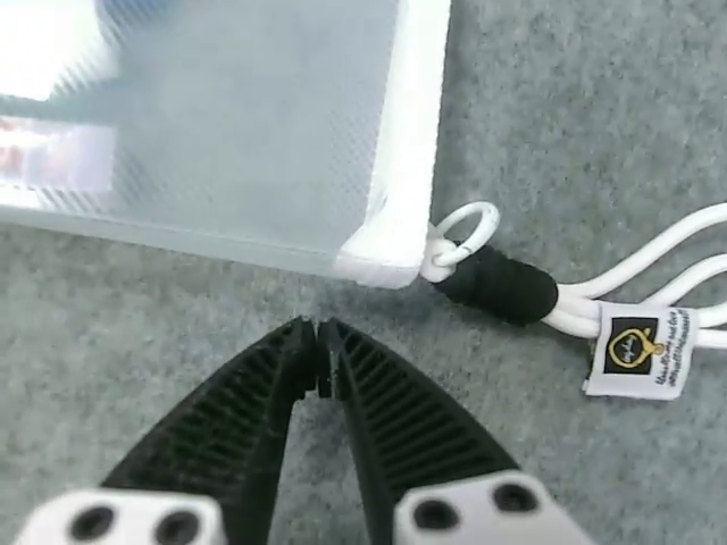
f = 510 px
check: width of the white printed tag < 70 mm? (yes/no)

Yes

